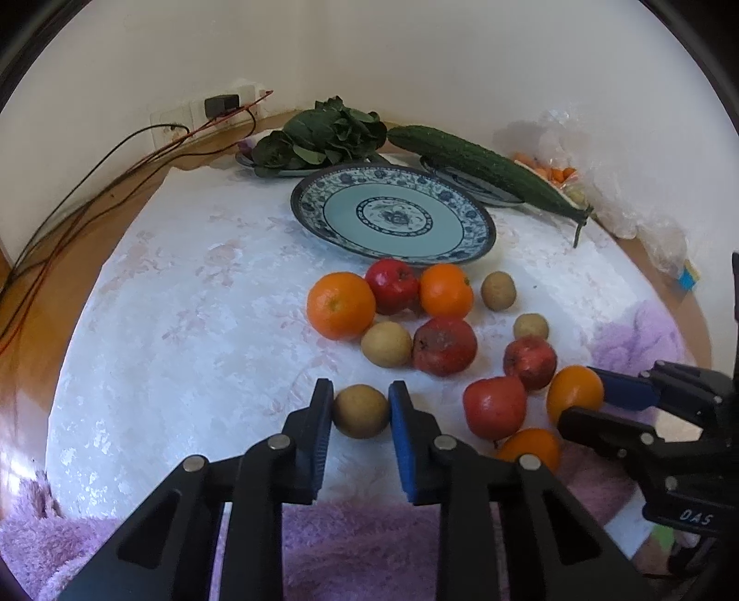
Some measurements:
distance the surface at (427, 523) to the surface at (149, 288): 22.0 cm
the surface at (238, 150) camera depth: 35.9 cm
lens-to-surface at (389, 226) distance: 22.1 cm
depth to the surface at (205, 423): 11.3 cm
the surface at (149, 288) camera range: 16.3 cm
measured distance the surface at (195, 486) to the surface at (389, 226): 21.4 cm
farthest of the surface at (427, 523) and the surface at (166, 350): the surface at (166, 350)
